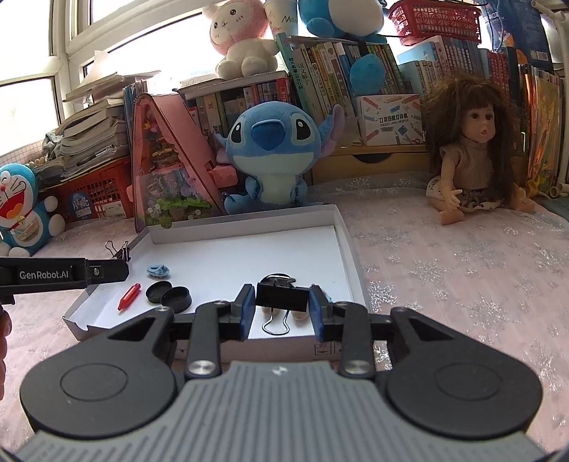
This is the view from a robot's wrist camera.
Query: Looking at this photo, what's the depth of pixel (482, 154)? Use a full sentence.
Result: The distance between the lens and pixel (482, 154) is 33.4 centimeters.
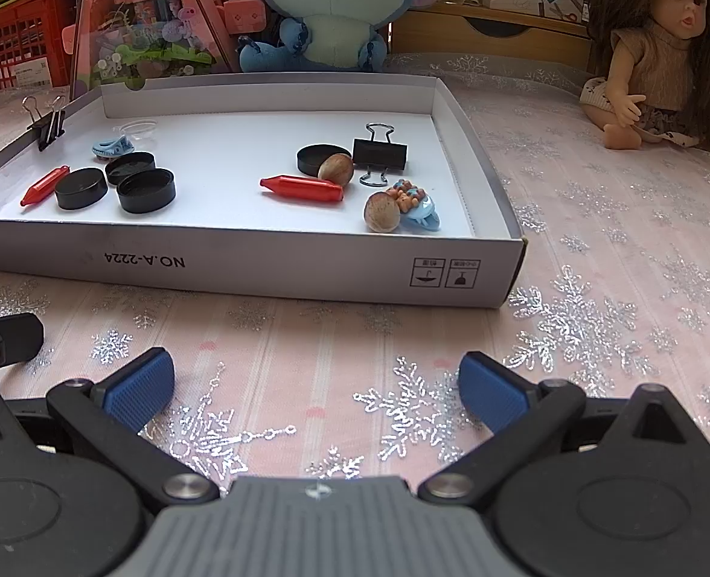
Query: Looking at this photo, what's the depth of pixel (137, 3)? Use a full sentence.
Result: The distance between the lens and pixel (137, 3) is 32.0 centimeters.
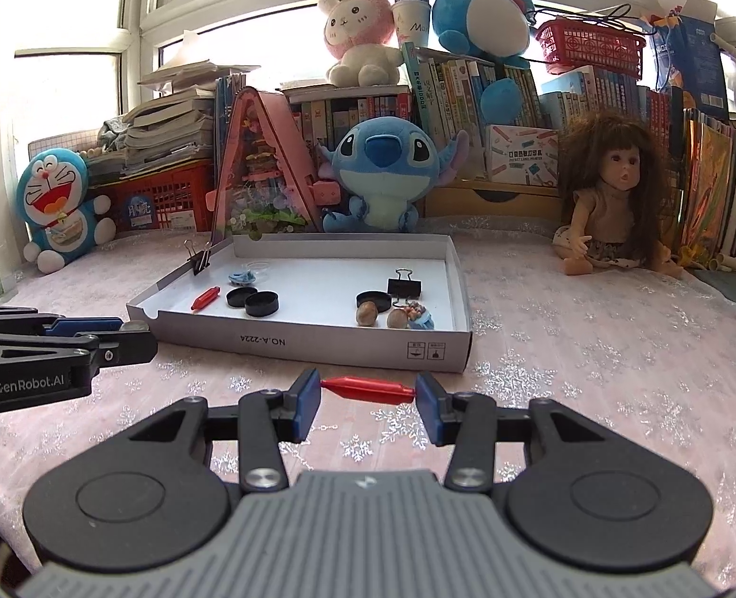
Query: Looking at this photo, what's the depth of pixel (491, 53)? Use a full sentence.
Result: The distance between the lens and pixel (491, 53) is 48.9 centimeters.
